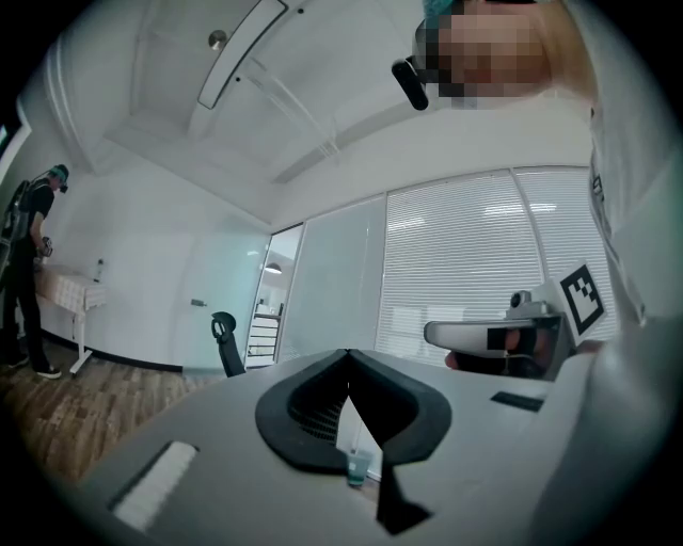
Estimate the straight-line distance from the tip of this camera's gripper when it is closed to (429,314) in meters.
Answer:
1.002

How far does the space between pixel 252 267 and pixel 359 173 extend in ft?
6.726

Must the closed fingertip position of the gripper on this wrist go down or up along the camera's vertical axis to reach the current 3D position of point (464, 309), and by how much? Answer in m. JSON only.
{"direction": "down", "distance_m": 0.170}

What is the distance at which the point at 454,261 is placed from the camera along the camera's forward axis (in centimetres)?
92.5

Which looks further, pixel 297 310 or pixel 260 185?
pixel 260 185

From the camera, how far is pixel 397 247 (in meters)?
1.197

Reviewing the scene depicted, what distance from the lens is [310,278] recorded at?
1.687 metres

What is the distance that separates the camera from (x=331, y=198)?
6.025 feet

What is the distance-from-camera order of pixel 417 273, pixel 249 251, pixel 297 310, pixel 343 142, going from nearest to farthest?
pixel 417 273
pixel 297 310
pixel 343 142
pixel 249 251

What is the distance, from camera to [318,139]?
1.659 metres

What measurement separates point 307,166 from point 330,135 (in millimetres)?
920

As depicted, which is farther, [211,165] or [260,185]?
[260,185]

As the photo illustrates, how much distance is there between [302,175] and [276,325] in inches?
110.81

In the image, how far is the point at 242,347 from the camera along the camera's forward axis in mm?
2152

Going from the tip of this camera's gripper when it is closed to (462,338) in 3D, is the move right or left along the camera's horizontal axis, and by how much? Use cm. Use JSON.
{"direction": "right", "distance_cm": 10.2}

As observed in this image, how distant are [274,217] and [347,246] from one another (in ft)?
6.194

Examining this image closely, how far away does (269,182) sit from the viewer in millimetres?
2648

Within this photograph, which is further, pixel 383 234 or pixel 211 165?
pixel 211 165

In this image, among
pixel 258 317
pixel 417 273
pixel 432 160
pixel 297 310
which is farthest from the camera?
pixel 258 317

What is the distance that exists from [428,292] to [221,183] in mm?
3016

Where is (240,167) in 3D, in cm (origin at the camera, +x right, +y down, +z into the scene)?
(-173.5, -177.1, 218.9)

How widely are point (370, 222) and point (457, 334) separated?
1.397 m

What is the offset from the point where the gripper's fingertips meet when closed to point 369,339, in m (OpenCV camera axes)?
(0.185, 0.437, 1.001)

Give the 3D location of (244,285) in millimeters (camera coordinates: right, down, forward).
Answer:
(-1506, 202, 2257)

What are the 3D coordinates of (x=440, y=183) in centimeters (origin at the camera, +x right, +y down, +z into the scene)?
(79.5, -72.5, 111.2)

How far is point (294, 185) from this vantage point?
104.57 inches

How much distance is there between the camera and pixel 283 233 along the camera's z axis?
249.7cm
